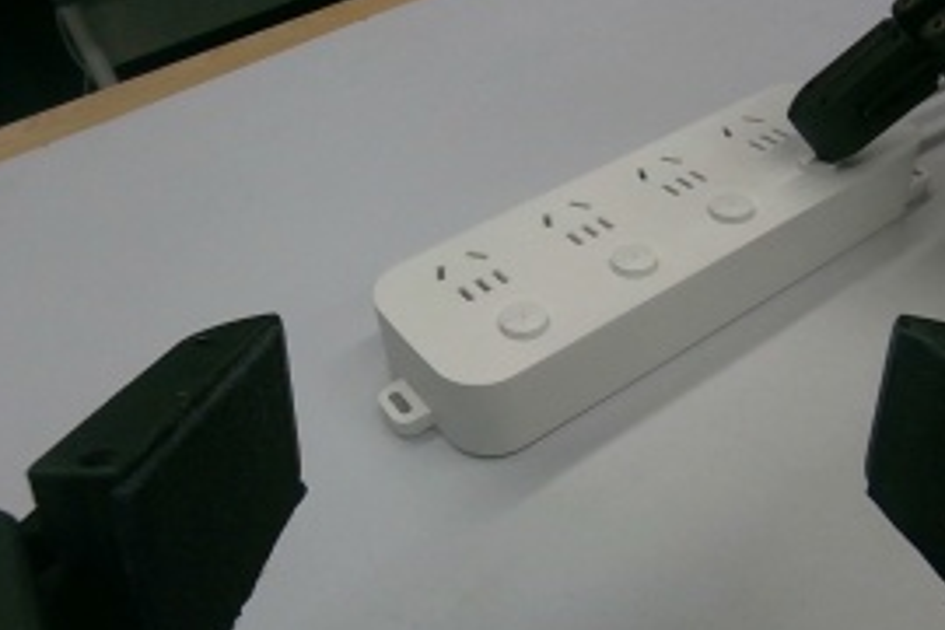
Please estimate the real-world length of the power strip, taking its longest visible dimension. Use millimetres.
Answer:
213
